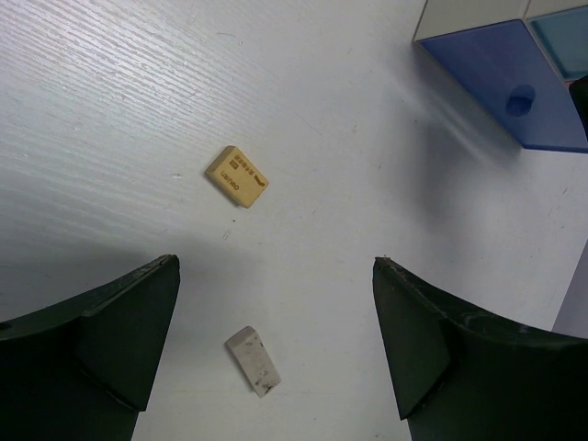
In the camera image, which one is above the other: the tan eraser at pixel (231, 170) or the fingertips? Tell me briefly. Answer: In the camera image, the tan eraser at pixel (231, 170) is above the fingertips.
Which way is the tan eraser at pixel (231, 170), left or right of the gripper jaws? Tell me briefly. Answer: The tan eraser at pixel (231, 170)? left.
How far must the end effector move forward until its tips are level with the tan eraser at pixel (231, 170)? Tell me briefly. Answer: 7.5 centimeters along the approach axis.
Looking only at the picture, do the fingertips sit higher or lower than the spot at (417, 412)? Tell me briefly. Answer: The fingertips are higher in the picture.
